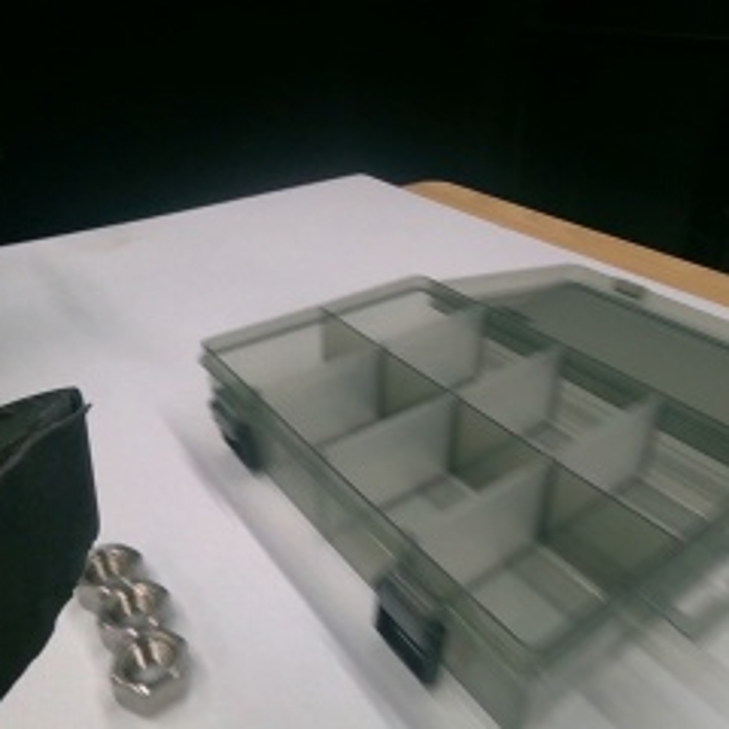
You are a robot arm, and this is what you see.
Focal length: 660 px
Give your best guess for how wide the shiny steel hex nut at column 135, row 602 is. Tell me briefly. 0.8in, roughly.
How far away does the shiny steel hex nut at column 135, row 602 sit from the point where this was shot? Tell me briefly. About 8.5in.
